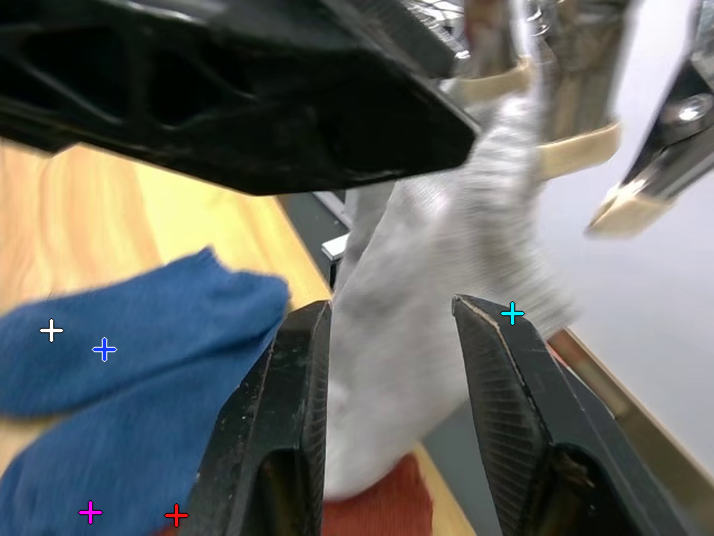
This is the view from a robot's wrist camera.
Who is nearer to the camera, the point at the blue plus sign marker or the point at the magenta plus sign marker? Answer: The point at the magenta plus sign marker.
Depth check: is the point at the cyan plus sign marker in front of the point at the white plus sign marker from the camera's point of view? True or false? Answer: True.
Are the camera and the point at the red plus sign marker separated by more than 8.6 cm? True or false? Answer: True.
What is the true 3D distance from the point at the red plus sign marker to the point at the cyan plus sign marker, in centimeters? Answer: ~19.0 cm.
